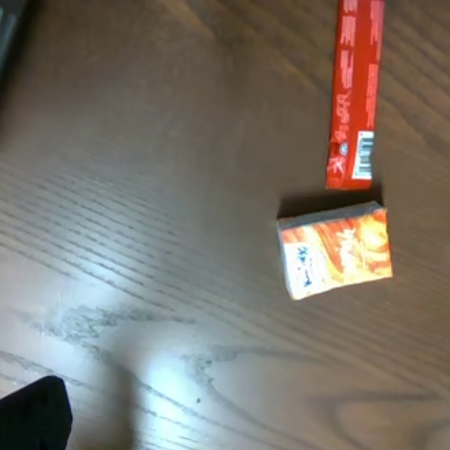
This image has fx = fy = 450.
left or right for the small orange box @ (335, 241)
Confirmed: right.
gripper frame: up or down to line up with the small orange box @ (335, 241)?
It's down.
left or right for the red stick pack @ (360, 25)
Confirmed: right.
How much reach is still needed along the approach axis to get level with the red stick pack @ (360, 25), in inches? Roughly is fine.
Around 10 in to go.
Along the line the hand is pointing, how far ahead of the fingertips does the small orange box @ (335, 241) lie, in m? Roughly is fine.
Around 0.20 m forward.
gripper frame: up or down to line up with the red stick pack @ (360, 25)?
Go up.
